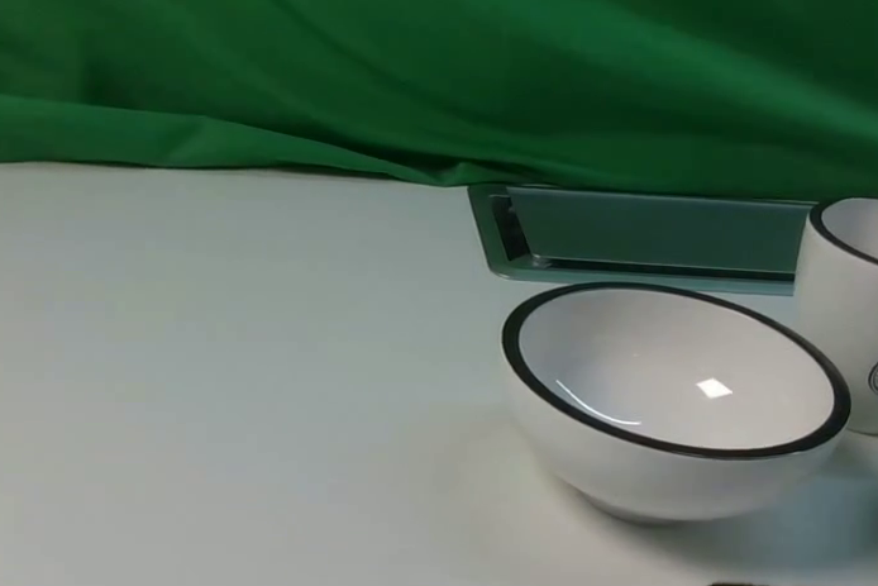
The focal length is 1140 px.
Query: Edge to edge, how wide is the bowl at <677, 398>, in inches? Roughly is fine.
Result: Best guess: 4 in.
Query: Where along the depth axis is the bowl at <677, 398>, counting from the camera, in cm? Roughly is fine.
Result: Estimated at 41 cm.
